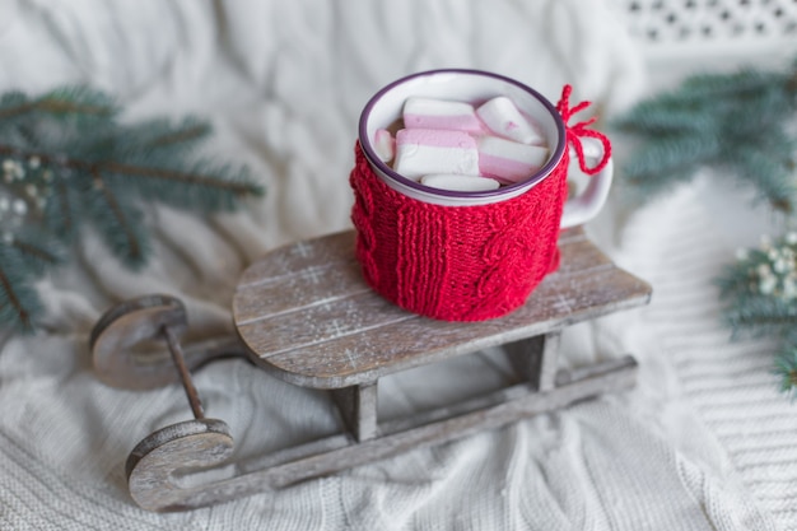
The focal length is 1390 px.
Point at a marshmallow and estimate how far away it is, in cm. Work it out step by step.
Pixel: (434, 153)
Edges: (396, 152), (478, 154)
Apparent span = √((478 - 396)² + (154 - 152)²) = 82 px
Actual span ≈ 3.3 cm
Distance from the camera = focal length · actual span / apparent span = 1390 · 3.3 / 82 = 55.9 cm
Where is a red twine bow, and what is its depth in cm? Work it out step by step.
Pixel: (582, 131)
Edges: (562, 89), (599, 171)
Apparent span = √((599 - 562)² + (171 - 89)²) = 90 px
Actual span ≈ 3.7 cm
Distance from the camera = focal length · actual span / apparent span = 1390 · 3.7 / 90 = 57.1 cm
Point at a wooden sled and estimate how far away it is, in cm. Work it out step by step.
Pixel: (346, 363)
Edges: (102, 378), (648, 298)
Apparent span = √((648 - 102)² + (378 - 298)²) = 552 px
Actual span ≈ 24.1 cm
Distance from the camera = focal length · actual span / apparent span = 1390 · 24.1 / 552 = 60.7 cm
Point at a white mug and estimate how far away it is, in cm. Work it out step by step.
Pixel: (476, 94)
Edges: (367, 105), (611, 178)
Apparent span = √((611 - 367)² + (178 - 105)²) = 255 px
Actual span ≈ 10.8 cm
Distance from the camera = focal length · actual span / apparent span = 1390 · 10.8 / 255 = 58.9 cm
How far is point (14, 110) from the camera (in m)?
0.686
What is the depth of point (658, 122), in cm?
76.9
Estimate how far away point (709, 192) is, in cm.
78.7
